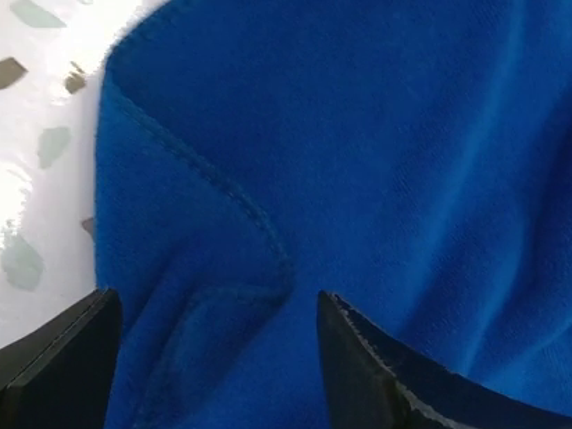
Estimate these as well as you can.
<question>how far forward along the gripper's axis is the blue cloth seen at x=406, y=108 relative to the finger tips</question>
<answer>64 mm</answer>
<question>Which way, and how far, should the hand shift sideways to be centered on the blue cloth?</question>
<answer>62 mm to the right</answer>
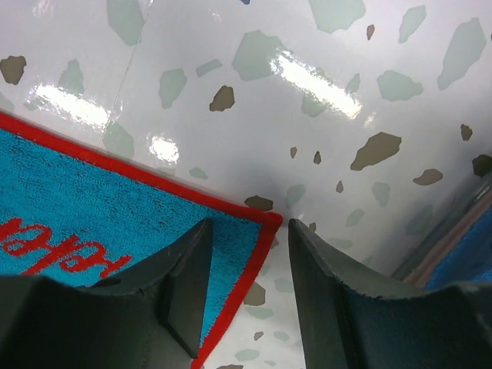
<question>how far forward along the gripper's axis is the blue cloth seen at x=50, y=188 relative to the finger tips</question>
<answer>6 mm</answer>
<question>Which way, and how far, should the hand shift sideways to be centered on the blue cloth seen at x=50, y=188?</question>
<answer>91 mm to the left</answer>
